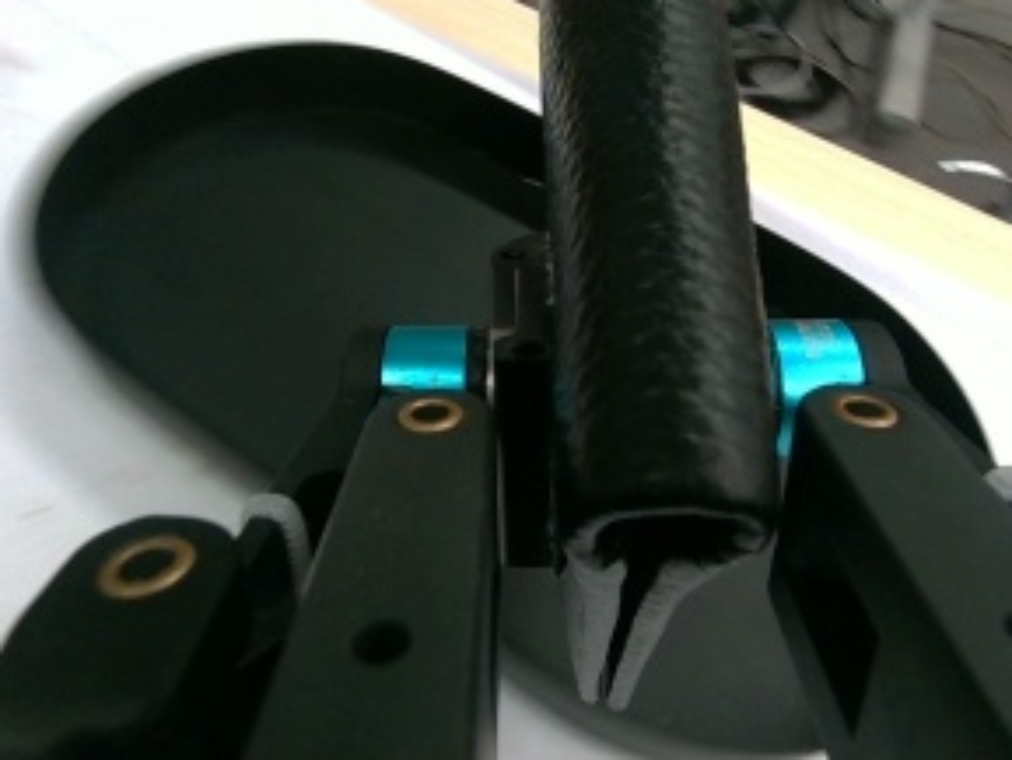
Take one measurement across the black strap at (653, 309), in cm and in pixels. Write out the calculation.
Actual size ≈ 2.2 cm
Endpoints: (555, 314), (762, 305)
Apparent size = √((762 − 555)² + (314 − 305)²) = 207 px
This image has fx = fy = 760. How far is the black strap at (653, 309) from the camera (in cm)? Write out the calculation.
Distance from the camera = focal length × actual size ÷ apparent size = 760 × 2.2 ÷ 207 = 8.1 cm
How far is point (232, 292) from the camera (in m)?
0.242
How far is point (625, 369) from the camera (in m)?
0.076
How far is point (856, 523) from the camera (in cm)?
6.5
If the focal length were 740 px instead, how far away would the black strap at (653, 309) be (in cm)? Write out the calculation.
Distance from the camera = focal length × actual size ÷ apparent size = 740 × 2.2 ÷ 207 = 7.9 cm
